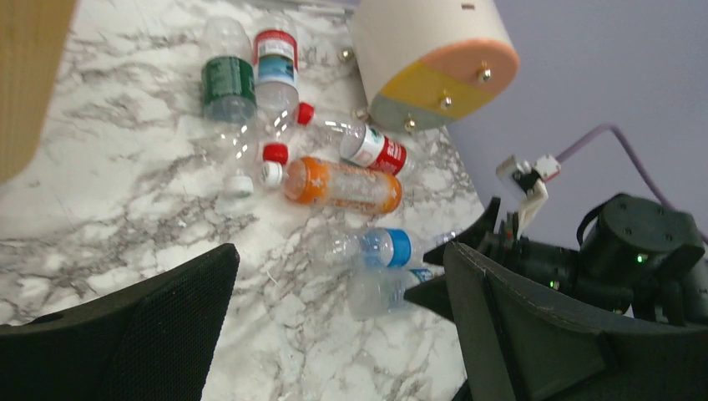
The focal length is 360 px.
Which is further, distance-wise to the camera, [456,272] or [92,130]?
[92,130]

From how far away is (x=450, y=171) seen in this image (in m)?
0.803

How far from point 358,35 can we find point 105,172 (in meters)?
0.436

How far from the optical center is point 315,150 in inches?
21.97

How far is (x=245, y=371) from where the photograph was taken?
0.387 m

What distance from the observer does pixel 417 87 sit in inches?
21.80

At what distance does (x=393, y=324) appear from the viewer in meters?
0.547

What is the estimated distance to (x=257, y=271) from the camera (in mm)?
432

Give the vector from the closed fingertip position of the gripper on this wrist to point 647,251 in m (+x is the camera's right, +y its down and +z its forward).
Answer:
(0.235, 0.018, 0.131)

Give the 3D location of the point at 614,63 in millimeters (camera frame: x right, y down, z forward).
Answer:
(473, -261, 657)

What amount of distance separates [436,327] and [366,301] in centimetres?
15.7

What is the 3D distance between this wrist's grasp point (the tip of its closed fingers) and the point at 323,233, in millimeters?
369

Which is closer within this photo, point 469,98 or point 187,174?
point 187,174

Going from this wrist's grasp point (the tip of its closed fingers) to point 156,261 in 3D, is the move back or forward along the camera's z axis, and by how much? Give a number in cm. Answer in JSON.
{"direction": "forward", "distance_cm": 21.6}

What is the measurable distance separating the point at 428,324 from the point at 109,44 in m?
0.582

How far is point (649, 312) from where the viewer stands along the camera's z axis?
325 millimetres

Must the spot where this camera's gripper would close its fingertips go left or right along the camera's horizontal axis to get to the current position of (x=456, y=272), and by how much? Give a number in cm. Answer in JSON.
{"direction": "right", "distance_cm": 4.4}

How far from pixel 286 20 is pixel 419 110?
0.274 meters

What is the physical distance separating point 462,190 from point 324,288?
45.1 centimetres

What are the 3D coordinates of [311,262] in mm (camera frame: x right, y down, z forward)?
(-62, 77, 487)

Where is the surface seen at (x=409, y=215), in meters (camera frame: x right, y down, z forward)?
(0.094, 0.019, 0.656)

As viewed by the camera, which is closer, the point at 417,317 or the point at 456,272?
the point at 456,272

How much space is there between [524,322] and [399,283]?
45.6 cm

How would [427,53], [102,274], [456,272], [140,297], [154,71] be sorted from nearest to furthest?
[140,297] < [456,272] < [102,274] < [154,71] < [427,53]

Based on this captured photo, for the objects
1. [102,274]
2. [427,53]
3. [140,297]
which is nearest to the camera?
[140,297]

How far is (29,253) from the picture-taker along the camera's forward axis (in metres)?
0.304

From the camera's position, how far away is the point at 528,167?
34.5cm
